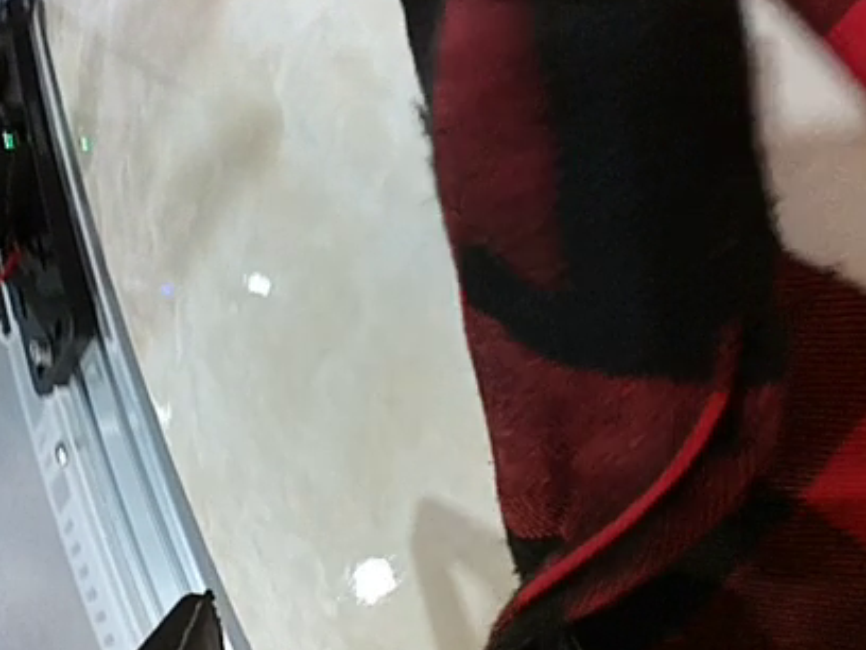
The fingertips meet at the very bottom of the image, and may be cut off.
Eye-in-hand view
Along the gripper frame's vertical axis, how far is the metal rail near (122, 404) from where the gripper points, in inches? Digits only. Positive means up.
-2.6
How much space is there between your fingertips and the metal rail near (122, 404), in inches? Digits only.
7.1
